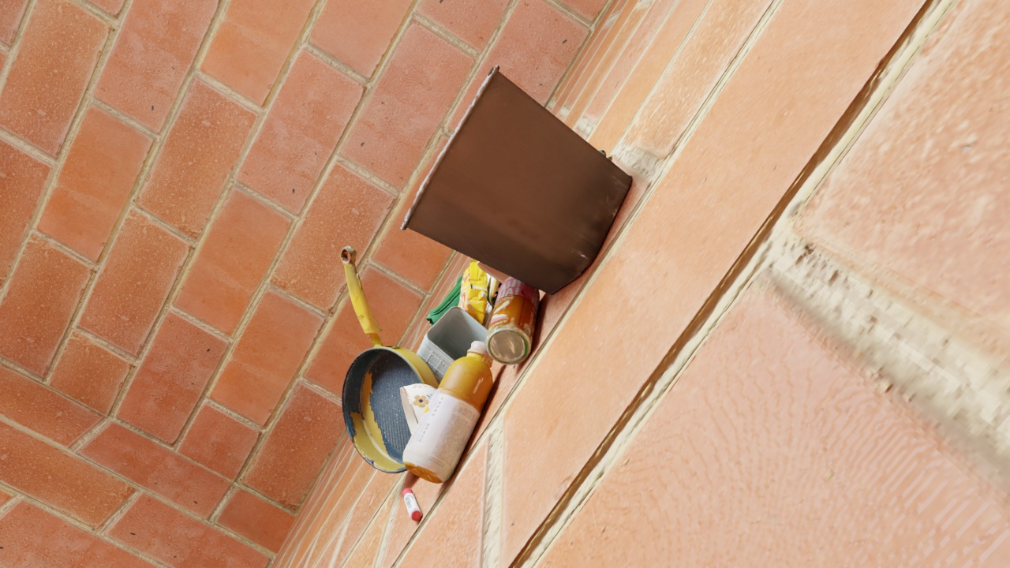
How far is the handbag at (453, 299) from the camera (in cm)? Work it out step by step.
Edges: (480, 268), (431, 325)
True size: about 14.1 cm
Size in pixels = sqrt((480 - 431)^2 + (325 - 268)^2) = 75 px
Focal length: about 720 px
Depth = focal length * true size / size in pixels = 720 * 14.1 / 75 = 135.4 cm
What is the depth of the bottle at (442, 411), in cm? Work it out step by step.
Edges: (485, 346), (420, 477)
True size: about 19.1 cm
Size in pixels = sqrt((485 - 420)^2 + (477 - 346)^2) = 146 px
Depth = focal length * true size / size in pixels = 720 * 19.1 / 146 = 94.2 cm
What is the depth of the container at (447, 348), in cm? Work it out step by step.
Edges: (425, 362), (474, 318)
True size: about 10.5 cm
Size in pixels = sqrt((474 - 425)^2 + (362 - 318)^2) = 66 px
Depth = focal length * true size / size in pixels = 720 * 10.5 / 66 = 114.5 cm
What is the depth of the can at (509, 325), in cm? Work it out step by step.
Edges: (519, 280), (505, 364)
True size: about 11.1 cm
Size in pixels = sqrt((519 - 505)^2 + (364 - 280)^2) = 85 px
Depth = focal length * true size / size in pixels = 720 * 11.1 / 85 = 94.0 cm
